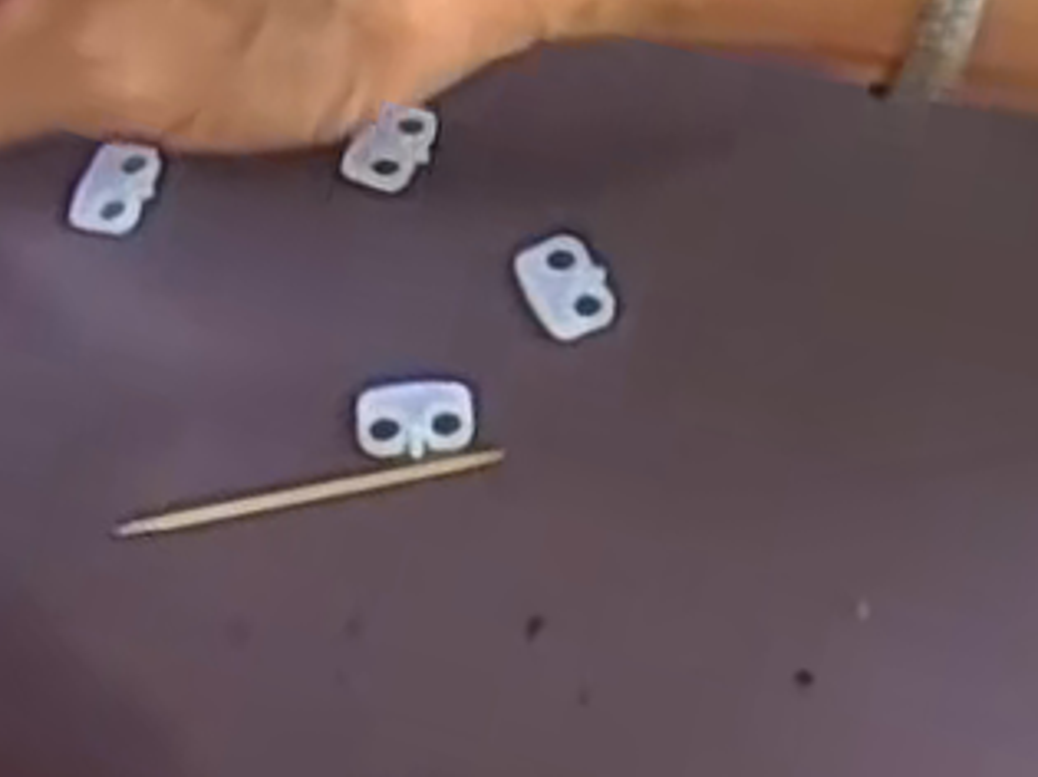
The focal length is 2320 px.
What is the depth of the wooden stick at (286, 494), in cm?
36.8
